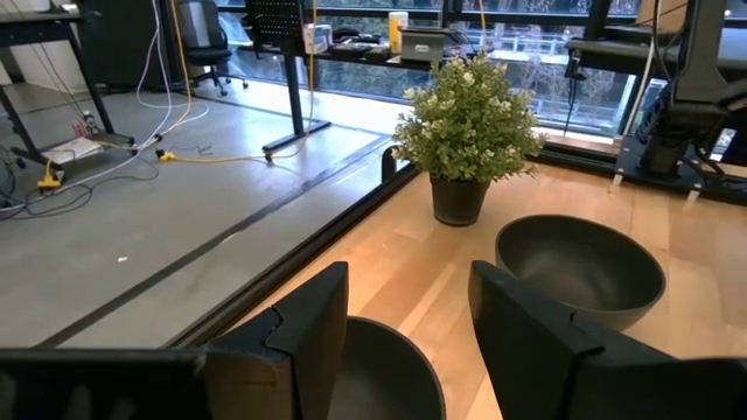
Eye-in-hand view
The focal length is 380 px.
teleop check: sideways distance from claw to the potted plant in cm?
9.1 cm right
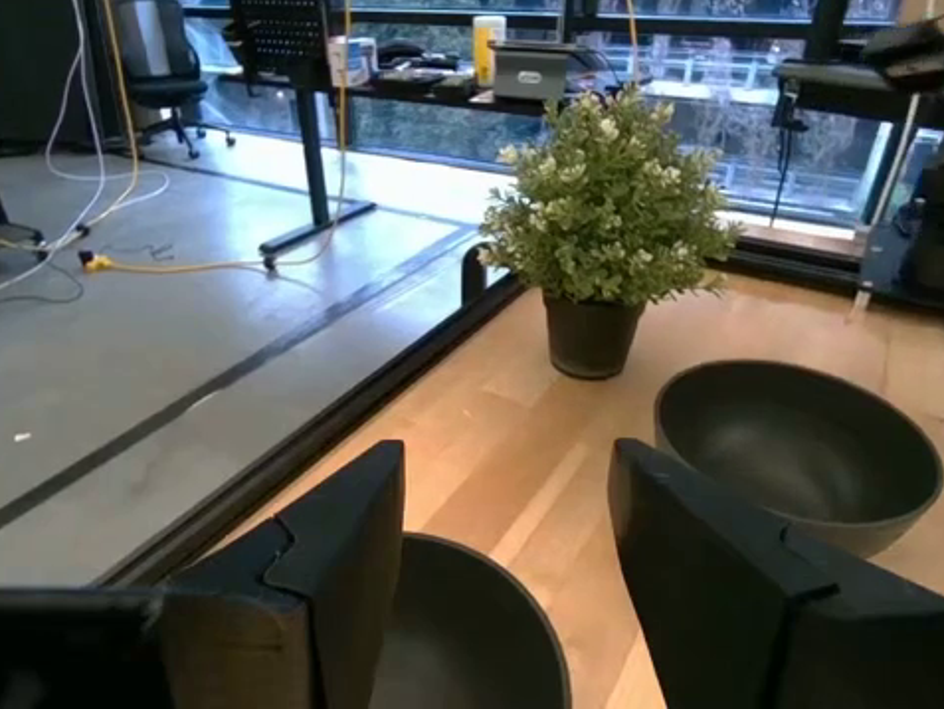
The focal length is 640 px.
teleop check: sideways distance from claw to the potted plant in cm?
9.1 cm right
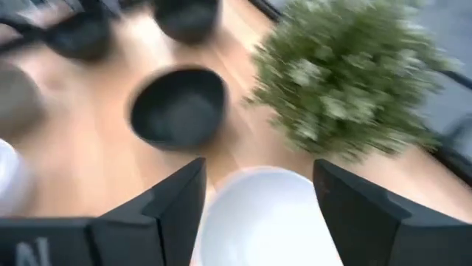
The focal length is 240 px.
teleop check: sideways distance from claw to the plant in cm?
8.4 cm right
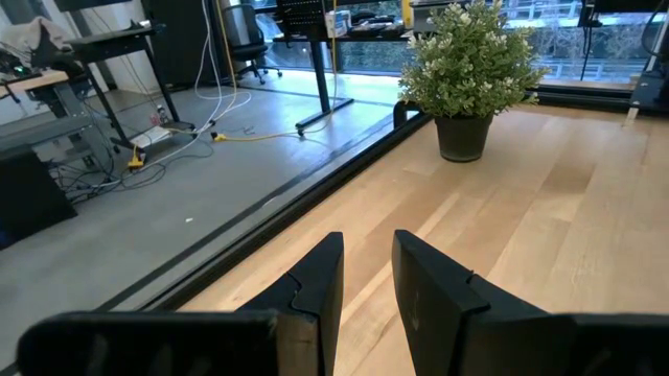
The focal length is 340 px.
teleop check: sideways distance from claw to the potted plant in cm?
15.8 cm right
